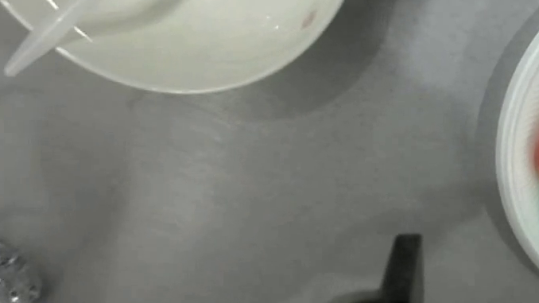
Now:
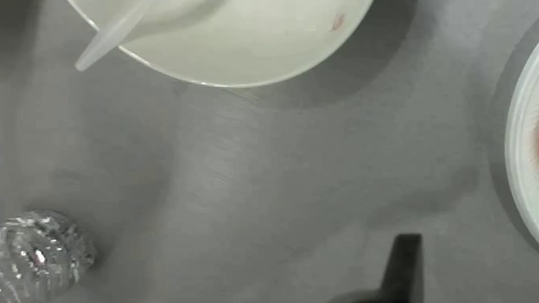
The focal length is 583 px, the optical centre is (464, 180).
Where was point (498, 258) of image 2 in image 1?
[489, 280]
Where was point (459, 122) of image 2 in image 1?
[445, 133]
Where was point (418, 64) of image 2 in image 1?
[399, 69]
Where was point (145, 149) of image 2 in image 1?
[95, 169]
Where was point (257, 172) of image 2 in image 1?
[222, 191]
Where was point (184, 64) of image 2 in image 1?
[133, 68]
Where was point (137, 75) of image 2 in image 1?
[85, 86]
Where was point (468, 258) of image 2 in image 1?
[456, 280]
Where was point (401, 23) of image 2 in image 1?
[380, 24]
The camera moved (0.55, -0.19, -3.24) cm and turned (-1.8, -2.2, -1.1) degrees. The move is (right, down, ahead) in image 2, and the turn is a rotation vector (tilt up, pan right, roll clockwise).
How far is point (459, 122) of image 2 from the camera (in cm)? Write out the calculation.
In image 1: (445, 133)
Lens distortion: small
Corrected for the turn = (445, 133) rotated by (1.8, 2.2, 1.1) degrees = (468, 114)
Disparity in x = 468 - 459 = 9 px, too small to triangulate
Depth ≈ 37.3 cm
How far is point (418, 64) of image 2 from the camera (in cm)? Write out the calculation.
In image 1: (399, 69)
Lens distortion: small
Corrected for the turn = (399, 69) rotated by (1.8, 2.2, 1.1) degrees = (424, 49)
Disparity in y = 49 - 64 = -15 px
Pixels from centre = 49 - 180 = -131 px
Depth = (focal length × move down - pixels from centre × move ahead) / disparity = (583 × (-0.19) - (-131) × (-3.24)) / (-15) = (-110.77 - 424.44) / (-15) = -535.21 / (-15) = 35.7 cm
